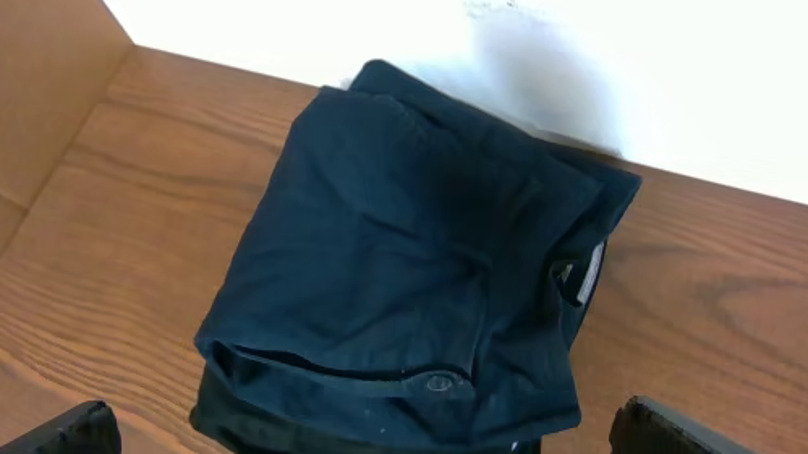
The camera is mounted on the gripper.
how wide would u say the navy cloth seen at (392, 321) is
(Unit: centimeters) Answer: 24.3
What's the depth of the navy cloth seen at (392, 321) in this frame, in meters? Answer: 0.344
